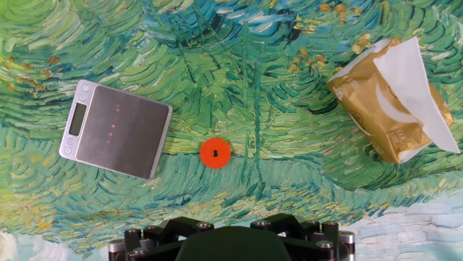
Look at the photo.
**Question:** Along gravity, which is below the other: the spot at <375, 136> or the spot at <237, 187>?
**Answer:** spot at <237, 187>

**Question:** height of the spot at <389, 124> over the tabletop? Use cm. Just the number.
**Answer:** 5.1

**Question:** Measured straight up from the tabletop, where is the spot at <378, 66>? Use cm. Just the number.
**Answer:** 6.5

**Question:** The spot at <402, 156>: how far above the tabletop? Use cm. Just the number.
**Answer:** 3.7

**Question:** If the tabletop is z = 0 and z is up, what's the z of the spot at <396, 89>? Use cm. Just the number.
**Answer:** 7.9

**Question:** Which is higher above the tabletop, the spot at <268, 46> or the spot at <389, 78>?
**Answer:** spot at <389, 78>

